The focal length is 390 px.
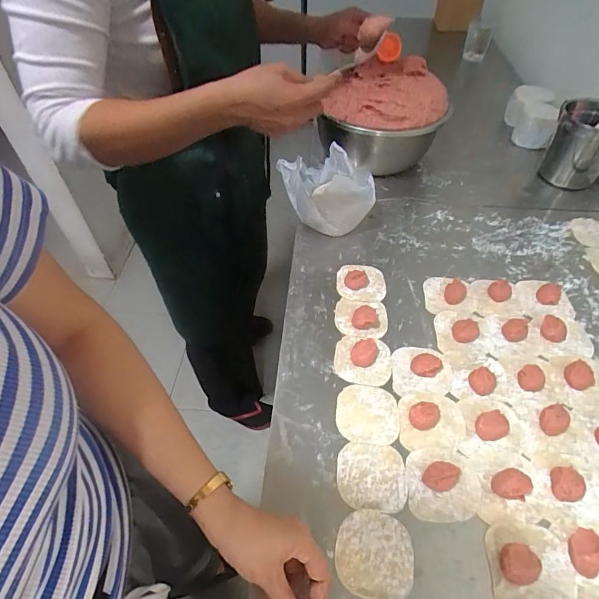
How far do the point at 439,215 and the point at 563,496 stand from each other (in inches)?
19.14

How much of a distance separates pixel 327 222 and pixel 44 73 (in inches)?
17.04

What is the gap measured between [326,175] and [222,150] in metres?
0.194

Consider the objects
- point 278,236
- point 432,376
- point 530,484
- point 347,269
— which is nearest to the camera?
point 530,484

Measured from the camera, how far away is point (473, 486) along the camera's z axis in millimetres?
446

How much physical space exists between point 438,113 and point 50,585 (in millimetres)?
804

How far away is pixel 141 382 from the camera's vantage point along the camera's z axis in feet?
1.188

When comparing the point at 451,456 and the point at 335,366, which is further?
the point at 335,366

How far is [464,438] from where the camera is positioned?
478 millimetres

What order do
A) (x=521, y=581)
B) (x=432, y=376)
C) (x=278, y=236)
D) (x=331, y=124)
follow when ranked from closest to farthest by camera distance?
(x=521, y=581)
(x=432, y=376)
(x=331, y=124)
(x=278, y=236)

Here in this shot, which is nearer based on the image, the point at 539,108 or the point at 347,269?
the point at 347,269

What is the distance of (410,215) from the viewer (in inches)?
29.40

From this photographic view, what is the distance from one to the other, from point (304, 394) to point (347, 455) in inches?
3.65

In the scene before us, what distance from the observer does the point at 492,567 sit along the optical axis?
0.396 metres

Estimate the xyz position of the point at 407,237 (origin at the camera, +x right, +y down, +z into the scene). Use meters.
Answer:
(0.195, -0.111, 0.709)

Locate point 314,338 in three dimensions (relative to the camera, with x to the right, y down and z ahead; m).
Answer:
(0.022, 0.058, 0.578)

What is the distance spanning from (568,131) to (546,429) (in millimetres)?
563

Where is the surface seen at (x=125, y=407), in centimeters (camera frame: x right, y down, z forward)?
(-15.4, 9.6, 35.0)

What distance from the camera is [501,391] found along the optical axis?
1.702 feet

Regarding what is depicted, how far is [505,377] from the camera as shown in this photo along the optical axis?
53.3cm

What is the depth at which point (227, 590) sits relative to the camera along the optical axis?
40.37 inches

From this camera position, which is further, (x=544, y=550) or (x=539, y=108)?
(x=539, y=108)

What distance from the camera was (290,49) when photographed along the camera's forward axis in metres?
0.753
